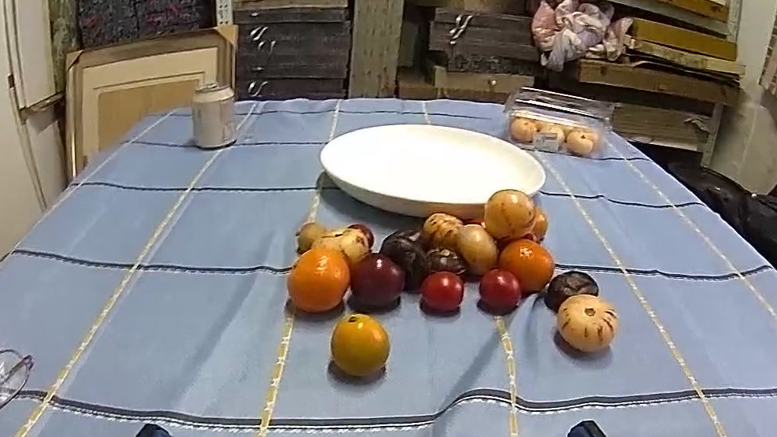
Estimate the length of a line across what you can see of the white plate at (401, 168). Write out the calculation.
Actual span: about 25.5 cm
Edge pixels: (323, 166), (544, 176)
Apparent span = sqrt((544 - 323)^2 + (176 - 166)^2) = 221 px
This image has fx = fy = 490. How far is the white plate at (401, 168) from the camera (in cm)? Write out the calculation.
Depth = focal length * actual span / apparent span = 490 * 25.5 / 221 = 56.5 cm
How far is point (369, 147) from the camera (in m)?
0.608
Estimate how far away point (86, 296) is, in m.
0.364
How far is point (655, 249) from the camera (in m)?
0.460
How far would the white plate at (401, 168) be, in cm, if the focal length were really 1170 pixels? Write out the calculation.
Depth = focal length * actual span / apparent span = 1170 * 25.5 / 221 = 135.0 cm
